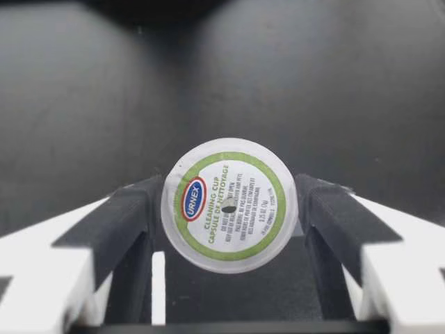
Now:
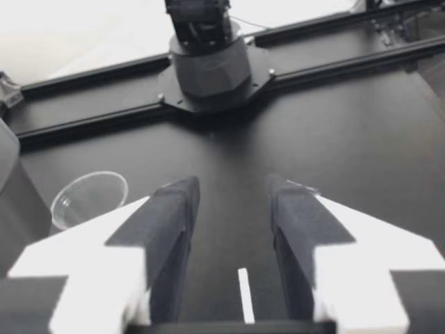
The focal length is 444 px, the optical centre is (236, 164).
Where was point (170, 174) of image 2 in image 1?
[69, 84]
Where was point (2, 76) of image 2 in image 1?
out of view
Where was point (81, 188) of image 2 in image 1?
out of view
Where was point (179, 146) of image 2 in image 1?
[89, 42]
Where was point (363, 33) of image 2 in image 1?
out of view
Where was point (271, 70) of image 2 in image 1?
out of view
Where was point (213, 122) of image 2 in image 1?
[144, 14]
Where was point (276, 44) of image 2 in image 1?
out of view
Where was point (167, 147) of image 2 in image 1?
[70, 42]
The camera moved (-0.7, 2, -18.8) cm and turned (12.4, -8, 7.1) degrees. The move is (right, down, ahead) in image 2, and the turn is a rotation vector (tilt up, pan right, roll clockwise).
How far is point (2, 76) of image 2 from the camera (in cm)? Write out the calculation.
Match in image 1: out of view, so can't triangulate
Depth by eye: about 88.0 cm
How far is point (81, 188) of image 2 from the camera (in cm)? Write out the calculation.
Match in image 1: out of view, so can't triangulate
Depth by eye: about 55.1 cm
